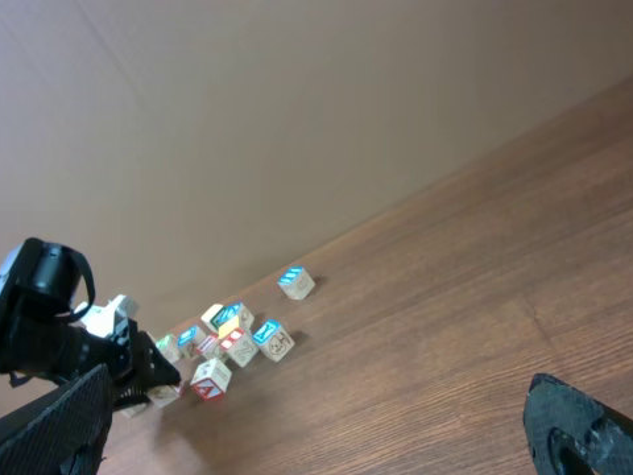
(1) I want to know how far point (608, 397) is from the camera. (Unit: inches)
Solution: 9.6 inches
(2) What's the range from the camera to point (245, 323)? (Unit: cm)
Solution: 56.0 centimeters
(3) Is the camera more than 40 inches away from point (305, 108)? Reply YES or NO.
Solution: NO
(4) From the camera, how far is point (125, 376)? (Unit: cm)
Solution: 45.5 centimeters
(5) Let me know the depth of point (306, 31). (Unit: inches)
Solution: 20.7 inches
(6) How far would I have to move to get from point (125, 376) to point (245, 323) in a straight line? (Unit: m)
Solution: 0.157 meters
